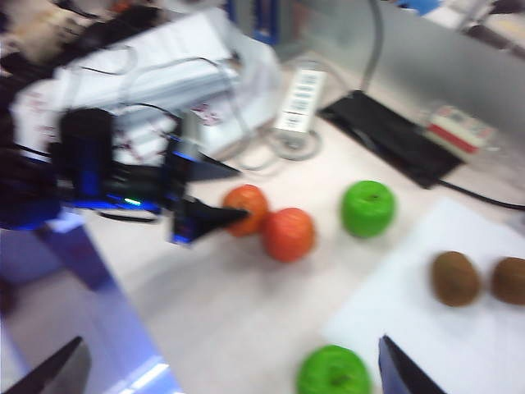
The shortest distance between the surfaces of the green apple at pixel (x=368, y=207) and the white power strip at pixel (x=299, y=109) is 15 cm.
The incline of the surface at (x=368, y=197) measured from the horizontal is 6°.
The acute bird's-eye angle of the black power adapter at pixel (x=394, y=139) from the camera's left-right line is 53°.
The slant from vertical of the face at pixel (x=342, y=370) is 87°.
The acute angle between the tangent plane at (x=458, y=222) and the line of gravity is 89°.
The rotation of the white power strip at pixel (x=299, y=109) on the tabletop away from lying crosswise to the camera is 75°.
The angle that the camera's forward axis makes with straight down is 38°.
